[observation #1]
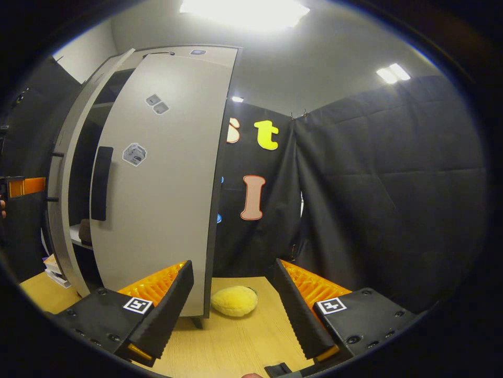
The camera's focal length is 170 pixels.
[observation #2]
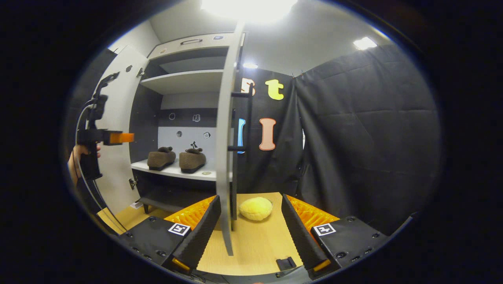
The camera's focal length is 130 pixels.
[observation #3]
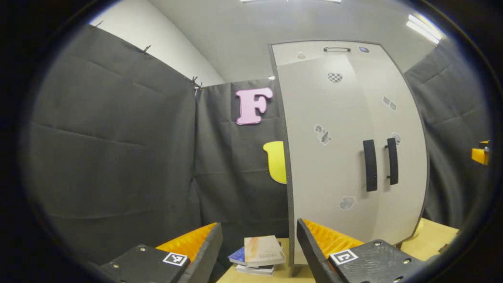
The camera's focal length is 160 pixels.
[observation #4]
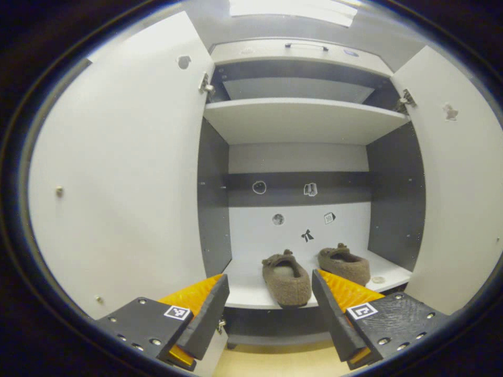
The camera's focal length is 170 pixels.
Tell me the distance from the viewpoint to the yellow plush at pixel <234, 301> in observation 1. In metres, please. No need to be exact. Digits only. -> 0.44
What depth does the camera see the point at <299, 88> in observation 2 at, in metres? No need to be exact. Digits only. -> 1.06
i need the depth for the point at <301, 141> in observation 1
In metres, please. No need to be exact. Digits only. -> 1.12
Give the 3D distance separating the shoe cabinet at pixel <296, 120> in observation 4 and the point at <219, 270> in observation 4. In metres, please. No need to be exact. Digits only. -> 0.50
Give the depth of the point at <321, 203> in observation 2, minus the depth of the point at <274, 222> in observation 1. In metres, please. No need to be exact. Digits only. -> -0.33
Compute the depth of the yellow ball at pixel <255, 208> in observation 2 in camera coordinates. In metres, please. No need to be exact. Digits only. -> 0.54
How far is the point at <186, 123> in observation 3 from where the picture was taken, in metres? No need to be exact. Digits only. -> 1.21
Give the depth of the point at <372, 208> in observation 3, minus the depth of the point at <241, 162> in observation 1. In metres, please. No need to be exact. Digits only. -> -0.72
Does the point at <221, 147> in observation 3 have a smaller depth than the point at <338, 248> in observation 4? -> no
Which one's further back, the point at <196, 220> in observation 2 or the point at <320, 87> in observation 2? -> point at <320, 87> in observation 2
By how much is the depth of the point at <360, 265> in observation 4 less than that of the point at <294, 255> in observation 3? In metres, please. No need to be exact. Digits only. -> 0.12
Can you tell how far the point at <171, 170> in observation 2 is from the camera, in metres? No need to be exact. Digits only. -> 0.44
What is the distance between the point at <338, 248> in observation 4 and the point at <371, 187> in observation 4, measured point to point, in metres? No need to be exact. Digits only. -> 0.30
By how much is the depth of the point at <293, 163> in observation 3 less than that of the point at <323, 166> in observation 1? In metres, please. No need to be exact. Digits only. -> 0.47
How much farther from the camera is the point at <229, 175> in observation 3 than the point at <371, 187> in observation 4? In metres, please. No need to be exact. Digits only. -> 0.66
